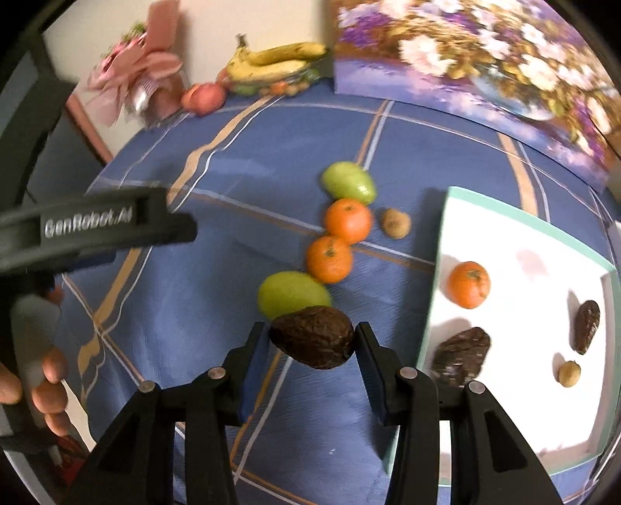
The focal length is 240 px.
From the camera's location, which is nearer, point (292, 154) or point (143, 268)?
point (143, 268)

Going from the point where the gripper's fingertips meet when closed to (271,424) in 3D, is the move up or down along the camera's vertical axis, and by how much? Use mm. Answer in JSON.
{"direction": "down", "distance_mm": 76}

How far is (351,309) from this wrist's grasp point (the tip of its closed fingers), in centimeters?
5.5

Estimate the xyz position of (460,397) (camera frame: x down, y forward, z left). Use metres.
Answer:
(0.047, 0.063, -0.054)

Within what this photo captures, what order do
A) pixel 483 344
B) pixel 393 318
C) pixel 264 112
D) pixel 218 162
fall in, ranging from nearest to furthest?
1. pixel 483 344
2. pixel 393 318
3. pixel 218 162
4. pixel 264 112

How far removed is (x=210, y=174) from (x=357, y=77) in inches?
11.38

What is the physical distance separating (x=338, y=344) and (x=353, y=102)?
37.0 centimetres

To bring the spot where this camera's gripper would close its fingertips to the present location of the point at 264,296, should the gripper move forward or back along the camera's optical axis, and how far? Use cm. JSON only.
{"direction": "forward", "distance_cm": 2.8}

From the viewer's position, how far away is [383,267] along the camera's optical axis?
0.608 feet

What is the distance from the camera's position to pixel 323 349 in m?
0.106

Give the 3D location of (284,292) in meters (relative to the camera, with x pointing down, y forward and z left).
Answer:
(0.017, 0.154, 0.016)

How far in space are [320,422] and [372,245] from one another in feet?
0.476

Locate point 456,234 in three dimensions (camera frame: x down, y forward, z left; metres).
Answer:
(-0.030, 0.184, -0.133)

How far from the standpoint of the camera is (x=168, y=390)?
6.7 centimetres

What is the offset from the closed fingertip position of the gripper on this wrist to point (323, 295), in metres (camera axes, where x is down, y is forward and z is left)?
(-0.017, 0.028, -0.008)

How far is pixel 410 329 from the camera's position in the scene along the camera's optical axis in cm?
16.0

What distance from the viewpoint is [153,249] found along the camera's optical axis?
0.234 meters

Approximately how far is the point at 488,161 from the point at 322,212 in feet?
0.762

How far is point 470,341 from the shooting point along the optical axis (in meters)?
0.127

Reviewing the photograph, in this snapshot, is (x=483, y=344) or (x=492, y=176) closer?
(x=483, y=344)

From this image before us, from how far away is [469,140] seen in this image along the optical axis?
24.0 cm

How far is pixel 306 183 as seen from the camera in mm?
238

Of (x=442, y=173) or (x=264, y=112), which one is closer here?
(x=442, y=173)

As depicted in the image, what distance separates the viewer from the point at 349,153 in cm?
25.0

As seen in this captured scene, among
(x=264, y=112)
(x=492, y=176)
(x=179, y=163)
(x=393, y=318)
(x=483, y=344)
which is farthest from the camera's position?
(x=264, y=112)

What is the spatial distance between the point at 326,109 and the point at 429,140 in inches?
6.39

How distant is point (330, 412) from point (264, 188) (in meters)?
0.220
